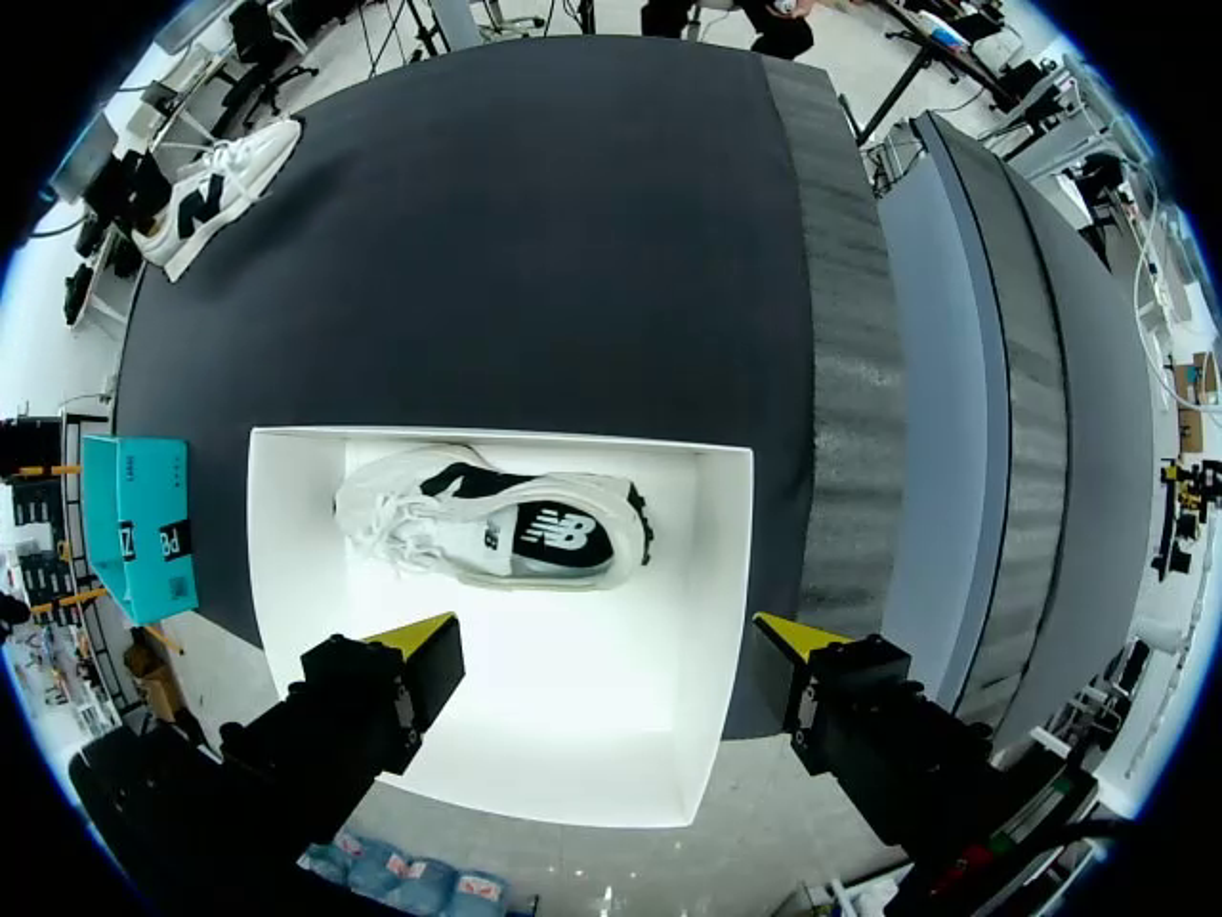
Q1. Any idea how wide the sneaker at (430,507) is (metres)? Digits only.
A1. 0.090

